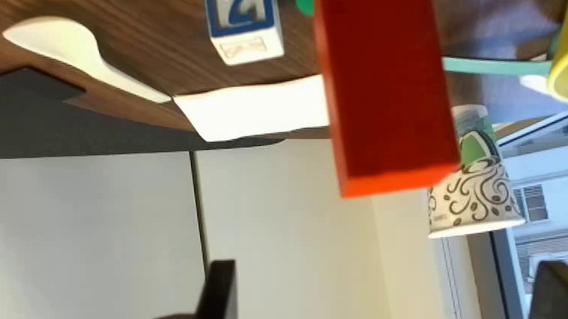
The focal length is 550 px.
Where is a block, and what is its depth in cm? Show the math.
Pixel: (375, 21)
Edges: (324, 83), (441, 64)
Size in pixels = sqrt((441 - 324)^2 + (83 - 64)^2) = 119 px
Real size ≈ 3.0 cm
Depth = focal length * real size / size in pixels = 550 * 3.0 / 119 = 13.9 cm
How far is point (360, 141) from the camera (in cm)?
13.8
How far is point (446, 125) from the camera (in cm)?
13.8
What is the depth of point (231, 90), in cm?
39.0
